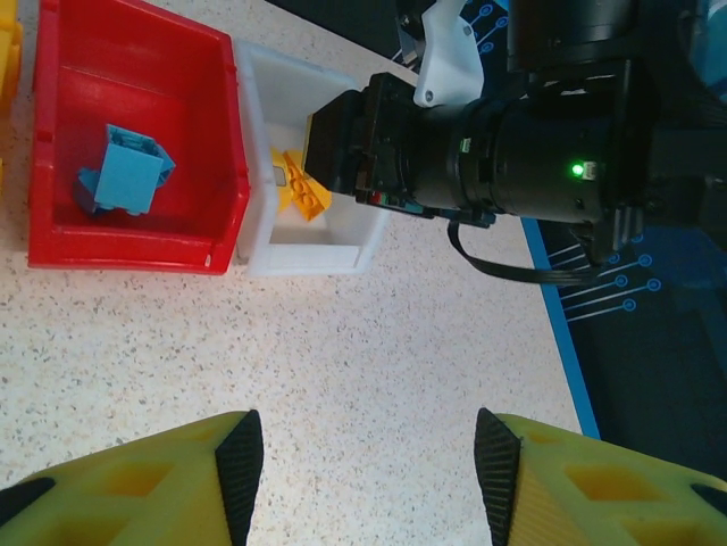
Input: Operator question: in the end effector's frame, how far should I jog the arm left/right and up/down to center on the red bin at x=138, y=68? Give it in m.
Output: 0.183m to the left, then 0.059m up
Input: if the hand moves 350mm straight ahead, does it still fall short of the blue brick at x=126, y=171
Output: no
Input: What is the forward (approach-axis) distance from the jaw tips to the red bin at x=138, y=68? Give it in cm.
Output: 30.6cm
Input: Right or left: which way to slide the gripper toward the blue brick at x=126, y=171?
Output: left
